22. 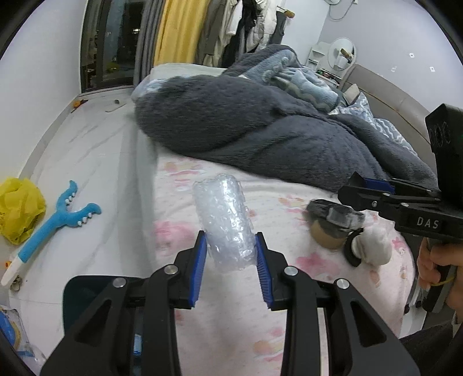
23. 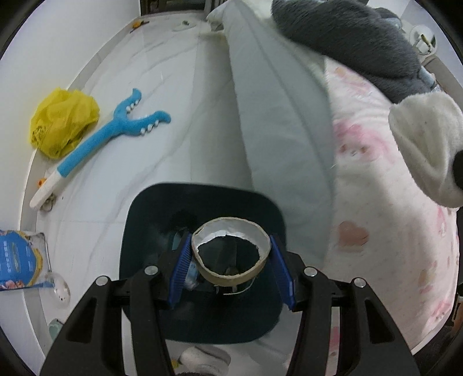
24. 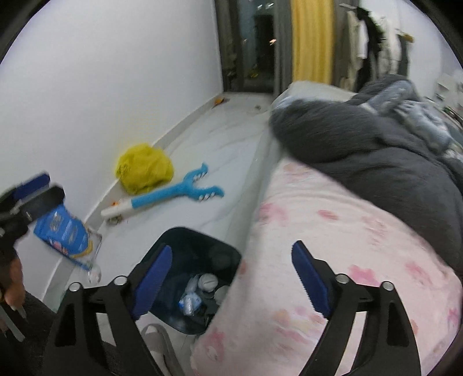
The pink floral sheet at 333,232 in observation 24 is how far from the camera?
By my estimate, the pink floral sheet at 333,232 in observation 24 is 7.8 in from the camera.

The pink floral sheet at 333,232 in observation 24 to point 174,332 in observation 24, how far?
The segment joining the pink floral sheet at 333,232 in observation 24 and point 174,332 in observation 24 has a length of 23.2 in.

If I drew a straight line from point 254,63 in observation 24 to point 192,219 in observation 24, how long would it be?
The straight-line distance between point 254,63 in observation 24 and point 192,219 in observation 24 is 84.4 in.

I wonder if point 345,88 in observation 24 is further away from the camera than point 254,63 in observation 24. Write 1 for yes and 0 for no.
0

